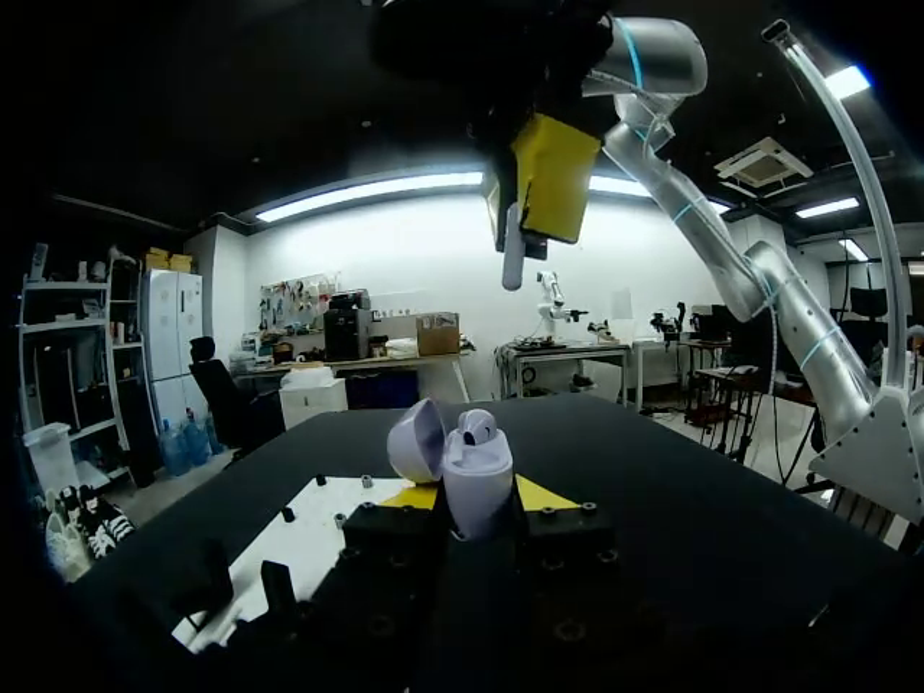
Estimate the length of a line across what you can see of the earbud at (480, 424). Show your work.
True span ≈ 1.4 cm
Edges: (459, 432), (495, 420)
Span in the image = √((495 - 459)² + (432 - 420)²) = 38 px
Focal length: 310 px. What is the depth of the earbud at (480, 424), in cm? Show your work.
Distance from the camera = focal length × true span / span in the image = 310 × 1.4 / 38 = 11.4 cm
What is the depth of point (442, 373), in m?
3.028
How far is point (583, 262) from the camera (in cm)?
308.0
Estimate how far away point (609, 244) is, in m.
3.082
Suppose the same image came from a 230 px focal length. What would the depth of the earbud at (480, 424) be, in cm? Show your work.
Distance from the camera = focal length × true span / span in the image = 230 × 1.4 / 38 = 8.5 cm
